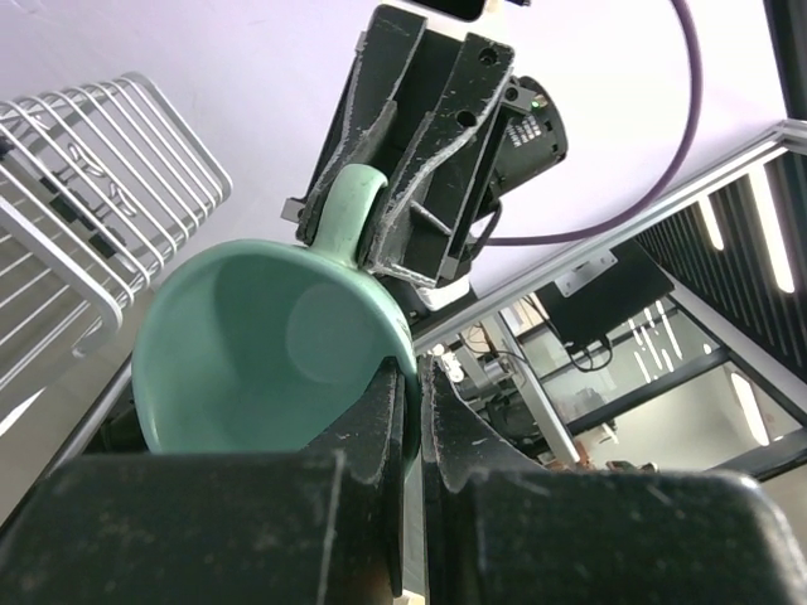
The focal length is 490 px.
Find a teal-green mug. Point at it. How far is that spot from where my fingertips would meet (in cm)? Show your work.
Where the fingertips would meet: pixel (413, 366), depth ≈ 14.9 cm
Teal-green mug: pixel (265, 337), depth ≈ 16.7 cm
Forward = object depth - fingertip depth = 16.7 - 14.9 = 1.8 cm
Right of the fingertips ≈ -5.0 cm
Down from the fingertips ≈ -0.8 cm
Distance = √(forward² + right² + down²) = √(1.8² + (-5.0)² + (-0.8)²) = 5.4 cm
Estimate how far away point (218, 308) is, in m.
0.15
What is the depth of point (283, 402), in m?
0.17
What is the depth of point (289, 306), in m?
0.16
